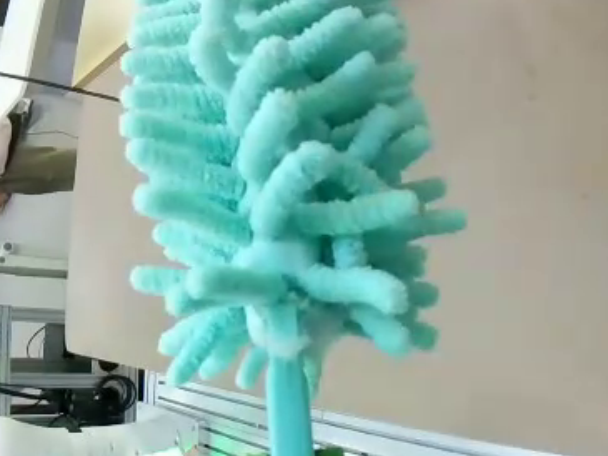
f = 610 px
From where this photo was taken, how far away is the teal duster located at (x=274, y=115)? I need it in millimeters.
108
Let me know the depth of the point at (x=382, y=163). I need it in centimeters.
12.3
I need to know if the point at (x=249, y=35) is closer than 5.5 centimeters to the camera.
Nope
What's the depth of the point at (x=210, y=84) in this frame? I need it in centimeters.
11.8
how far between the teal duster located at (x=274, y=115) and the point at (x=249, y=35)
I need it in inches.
0.9
